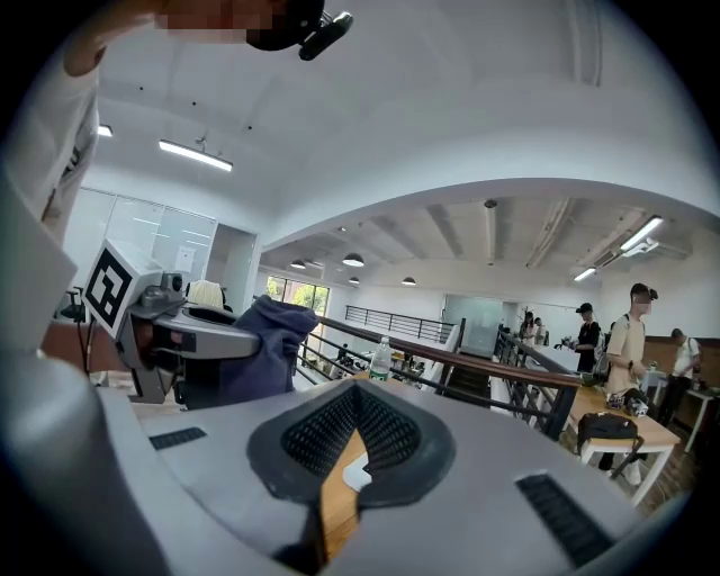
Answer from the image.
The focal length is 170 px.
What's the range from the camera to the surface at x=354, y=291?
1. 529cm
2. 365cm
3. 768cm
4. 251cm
3. 768cm
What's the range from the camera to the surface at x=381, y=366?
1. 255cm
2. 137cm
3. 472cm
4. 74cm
4. 74cm
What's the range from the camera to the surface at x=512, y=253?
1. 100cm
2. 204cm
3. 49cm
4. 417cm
4. 417cm
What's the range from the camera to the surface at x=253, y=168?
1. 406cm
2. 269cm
2. 269cm
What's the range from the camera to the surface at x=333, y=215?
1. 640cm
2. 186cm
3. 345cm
2. 186cm
